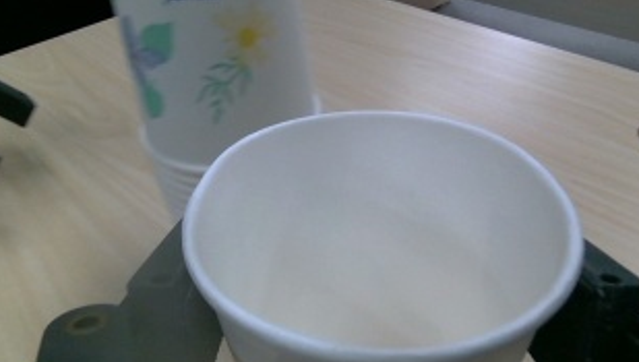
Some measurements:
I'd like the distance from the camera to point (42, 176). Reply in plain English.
I'd estimate 32.5 cm.

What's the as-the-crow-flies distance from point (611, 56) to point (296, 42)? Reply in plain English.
That's roughly 164.0 cm.

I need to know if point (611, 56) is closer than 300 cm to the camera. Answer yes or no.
yes

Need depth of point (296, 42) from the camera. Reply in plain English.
Around 15.3 cm.

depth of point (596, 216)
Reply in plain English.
About 26.5 cm.

